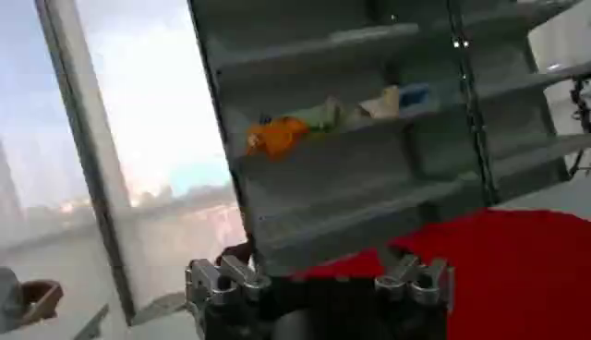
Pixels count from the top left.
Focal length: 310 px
what is distance of the spot at column 563, row 45 to the camera
Options: 6.2 ft | 10.0 ft
Answer: 6.2 ft
How far does the spot at column 111, row 140 lie from the point of view of this shot?
Options: 1.7 ft | 1.0 ft | 5.1 ft | 2.9 ft
Answer: 5.1 ft
i need the depth for the spot at column 488, row 255
Options: 0.9 ft | 1.5 ft
Answer: 1.5 ft
Give me the depth of the spot at column 398, row 42.
Options: 1.1 ft | 4.5 ft | 2.3 ft | 0.6 ft
Answer: 4.5 ft
Give me the range from the camera to the spot at column 27, row 171.
Options: 5.0 ft | 51.3 ft | 10.8 ft | 23.5 ft
Answer: 5.0 ft
